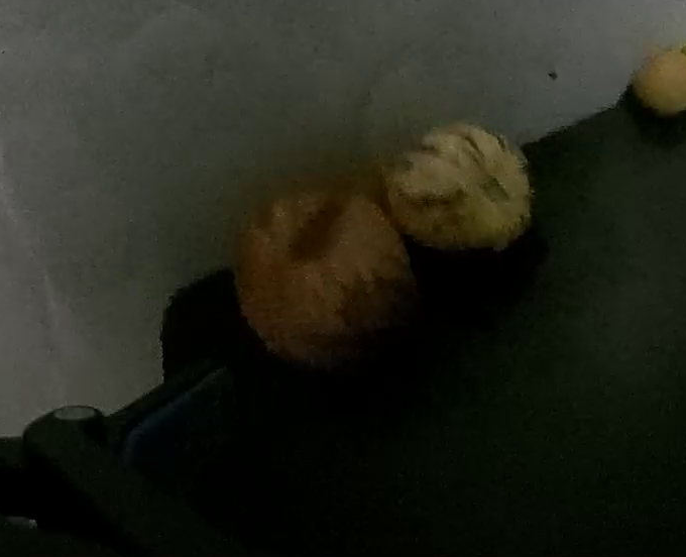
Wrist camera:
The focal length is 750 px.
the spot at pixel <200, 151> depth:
0.286 m
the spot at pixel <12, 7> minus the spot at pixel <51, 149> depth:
-0.047 m
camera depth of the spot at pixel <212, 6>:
0.239 m
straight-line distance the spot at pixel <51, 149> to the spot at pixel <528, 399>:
0.197 m
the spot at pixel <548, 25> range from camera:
0.267 m
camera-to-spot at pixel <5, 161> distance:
0.271 m
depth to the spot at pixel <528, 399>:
0.245 m
